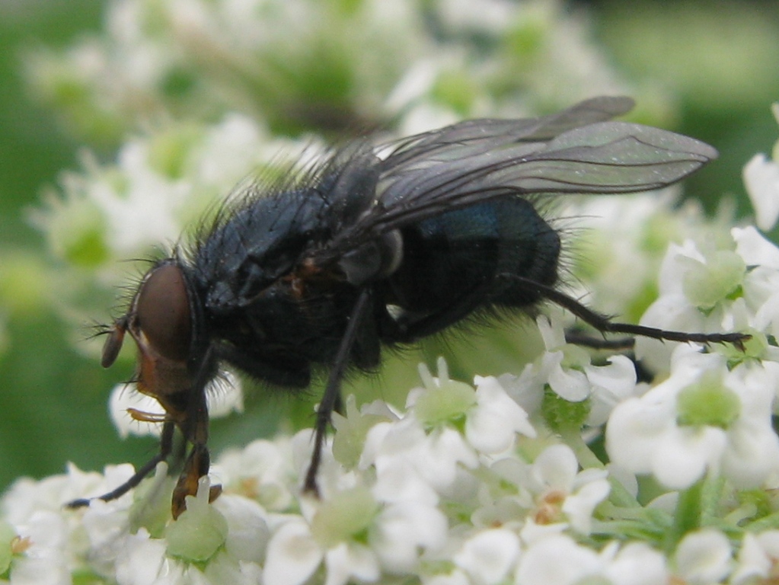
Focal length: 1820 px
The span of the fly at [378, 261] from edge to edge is 4 millimetres.
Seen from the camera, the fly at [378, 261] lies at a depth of 38 millimetres.
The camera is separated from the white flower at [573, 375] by 36 millimetres.
